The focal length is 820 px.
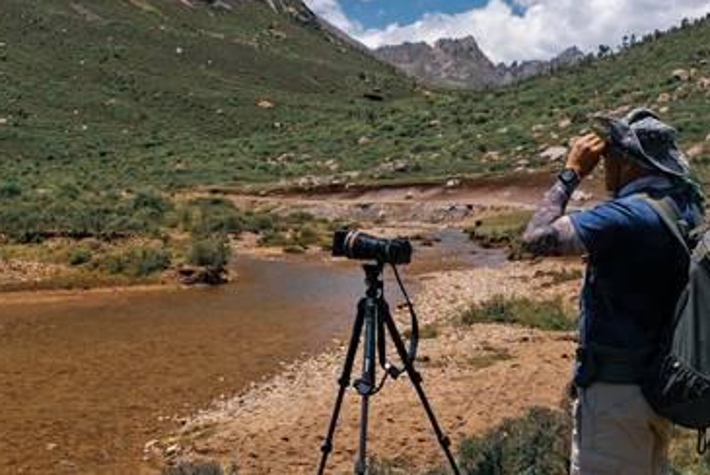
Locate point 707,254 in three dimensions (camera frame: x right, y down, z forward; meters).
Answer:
(1.45, 0.07, 3.34)

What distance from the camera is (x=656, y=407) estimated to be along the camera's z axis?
11.7ft

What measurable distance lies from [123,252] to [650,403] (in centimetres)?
2283

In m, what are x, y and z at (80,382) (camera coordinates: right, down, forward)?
(-4.34, 2.28, 13.55)

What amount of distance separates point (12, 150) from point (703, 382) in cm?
6561

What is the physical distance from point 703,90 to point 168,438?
53638 mm

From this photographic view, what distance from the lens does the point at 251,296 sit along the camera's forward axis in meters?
21.4

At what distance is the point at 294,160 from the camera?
215 ft

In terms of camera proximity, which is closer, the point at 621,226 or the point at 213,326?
the point at 621,226

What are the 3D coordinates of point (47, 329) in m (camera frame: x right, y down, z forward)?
(-6.24, 1.86, 17.36)

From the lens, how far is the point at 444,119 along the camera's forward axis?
73.1m

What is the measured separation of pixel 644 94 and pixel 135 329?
51.2 m

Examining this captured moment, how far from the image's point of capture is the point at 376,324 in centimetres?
510

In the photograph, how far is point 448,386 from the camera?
12261mm

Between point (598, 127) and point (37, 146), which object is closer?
point (598, 127)

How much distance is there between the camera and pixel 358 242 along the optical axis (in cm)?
470

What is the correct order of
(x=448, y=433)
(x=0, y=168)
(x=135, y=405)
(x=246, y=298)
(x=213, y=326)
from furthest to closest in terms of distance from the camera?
(x=0, y=168)
(x=246, y=298)
(x=213, y=326)
(x=135, y=405)
(x=448, y=433)

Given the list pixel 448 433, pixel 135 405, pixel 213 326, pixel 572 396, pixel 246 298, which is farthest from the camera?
pixel 246 298

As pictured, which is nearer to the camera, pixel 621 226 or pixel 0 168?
pixel 621 226

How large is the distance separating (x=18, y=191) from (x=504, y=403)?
34095 millimetres

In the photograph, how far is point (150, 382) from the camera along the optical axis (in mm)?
13510

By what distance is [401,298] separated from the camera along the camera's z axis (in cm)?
2061

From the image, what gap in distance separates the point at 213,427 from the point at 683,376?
847cm
